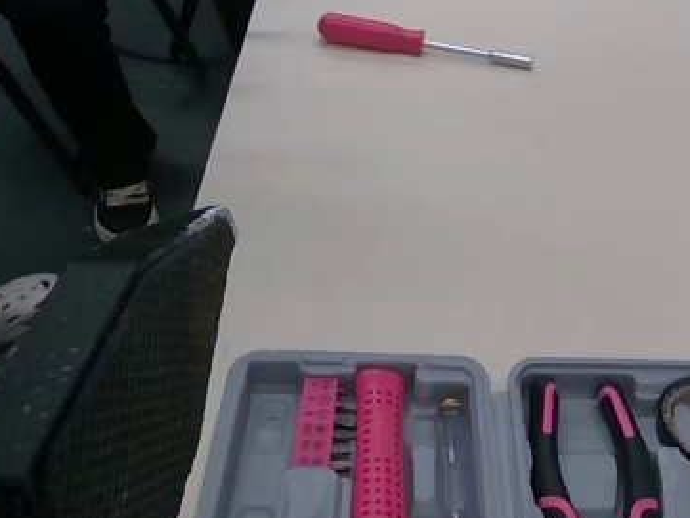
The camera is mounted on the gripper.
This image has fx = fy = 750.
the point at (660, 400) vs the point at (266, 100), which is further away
That's the point at (266, 100).

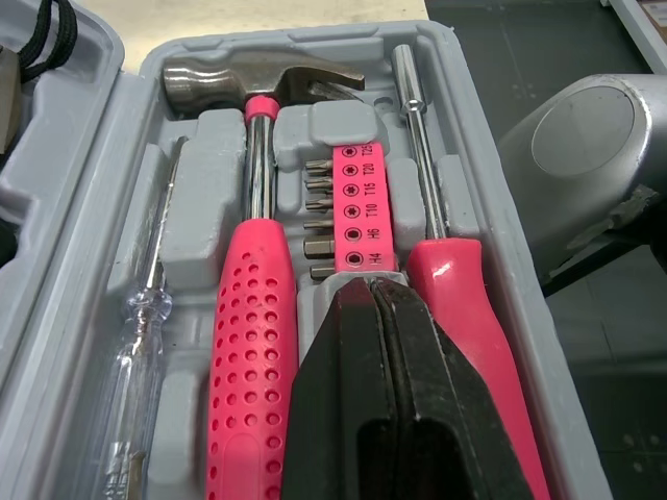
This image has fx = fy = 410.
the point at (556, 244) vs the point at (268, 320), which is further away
That's the point at (556, 244).

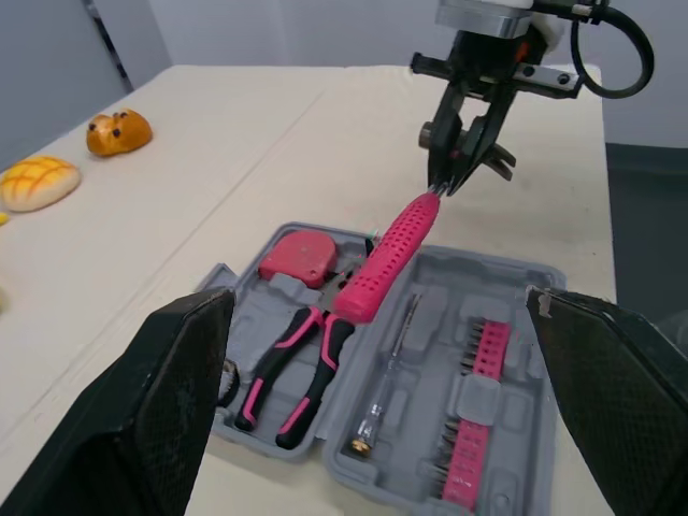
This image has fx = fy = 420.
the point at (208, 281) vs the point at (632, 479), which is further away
That's the point at (208, 281).

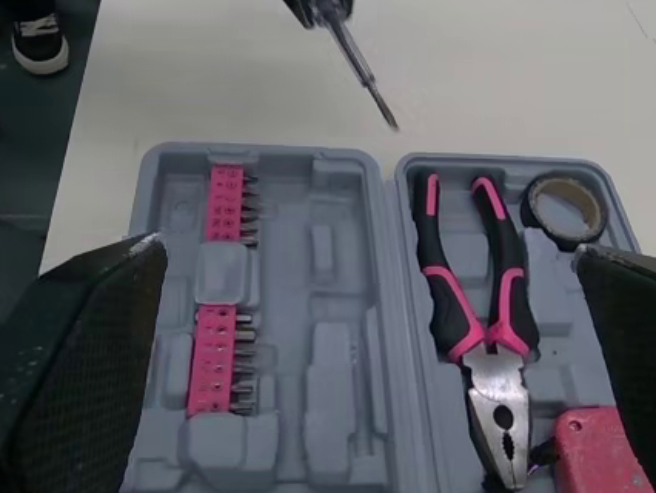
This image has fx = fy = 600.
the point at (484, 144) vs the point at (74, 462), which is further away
That's the point at (484, 144).

